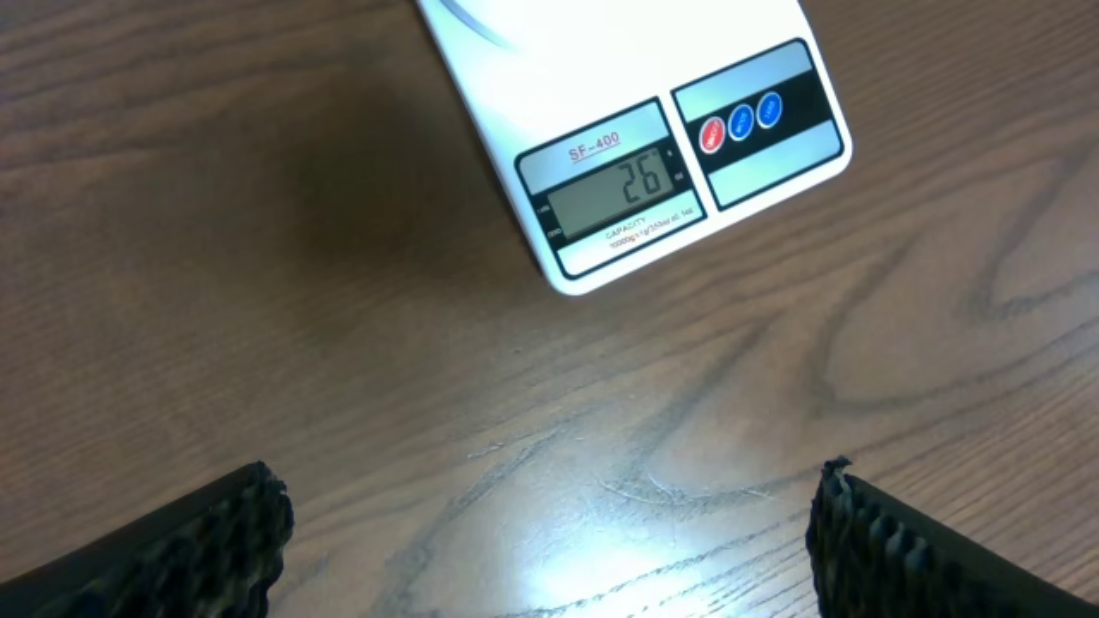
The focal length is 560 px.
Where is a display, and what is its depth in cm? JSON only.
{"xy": [627, 186], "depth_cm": 23.2}
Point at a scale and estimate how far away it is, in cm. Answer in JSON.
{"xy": [655, 105], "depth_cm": 23.3}
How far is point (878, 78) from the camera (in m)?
0.270
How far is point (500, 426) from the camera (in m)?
0.237
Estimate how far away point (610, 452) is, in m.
0.242
